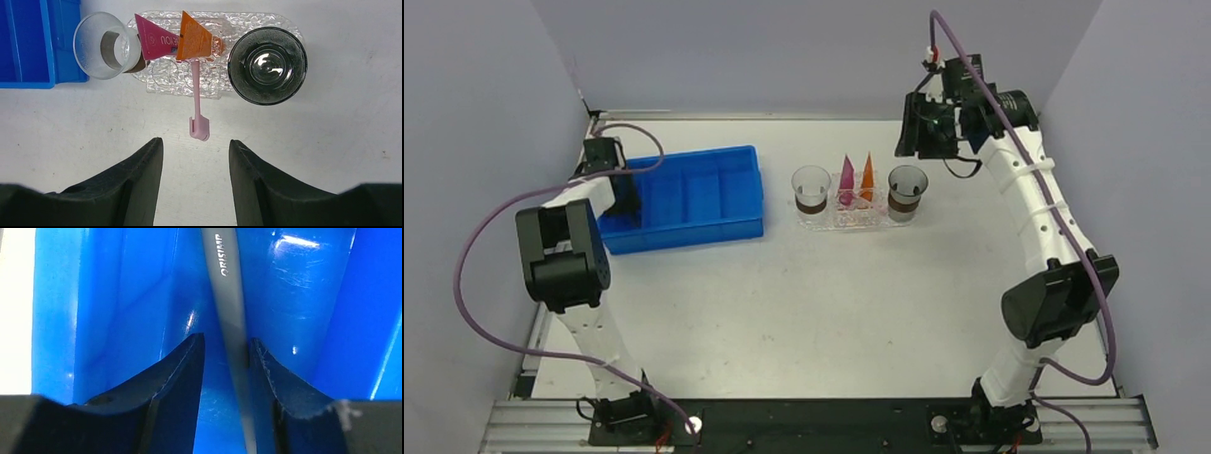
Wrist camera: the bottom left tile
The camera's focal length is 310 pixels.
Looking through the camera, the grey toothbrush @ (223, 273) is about 13.2 centimeters away.
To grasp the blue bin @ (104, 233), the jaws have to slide left.
